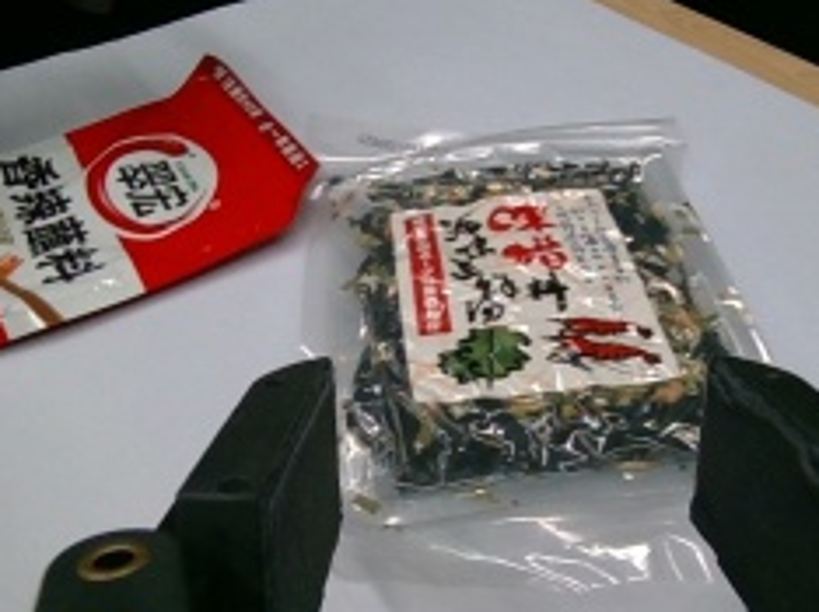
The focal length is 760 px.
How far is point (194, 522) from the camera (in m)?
0.068
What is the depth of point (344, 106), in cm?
44.4
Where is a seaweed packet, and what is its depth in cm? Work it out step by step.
Position in the image: (533, 281)
Endpoints: (340, 346), (732, 288)
Apparent size = sqrt((732 - 340)^2 + (346 - 288)^2) = 396 px
Physical size: about 16.1 cm
Distance = focal length * physical size / apparent size = 760 * 16.1 / 396 = 30.9 cm
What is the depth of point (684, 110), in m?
0.428
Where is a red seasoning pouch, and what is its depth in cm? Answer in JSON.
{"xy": [8, 246], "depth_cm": 35.2}
